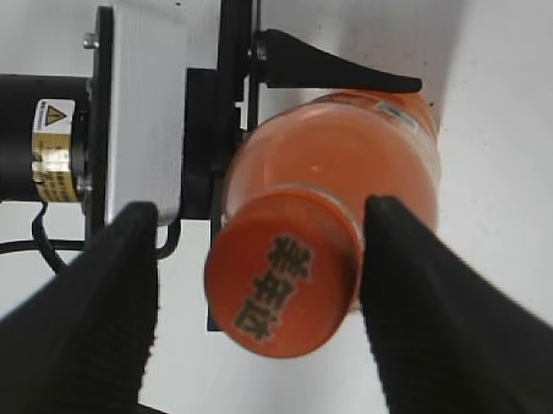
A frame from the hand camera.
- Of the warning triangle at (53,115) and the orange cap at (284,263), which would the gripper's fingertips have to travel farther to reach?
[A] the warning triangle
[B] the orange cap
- [A] the warning triangle
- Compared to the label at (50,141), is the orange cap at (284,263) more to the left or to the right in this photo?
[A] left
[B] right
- [B] right
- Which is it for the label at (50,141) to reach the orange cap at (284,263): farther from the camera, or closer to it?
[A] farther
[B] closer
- [B] closer
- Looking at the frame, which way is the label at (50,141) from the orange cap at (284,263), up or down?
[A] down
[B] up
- [B] up
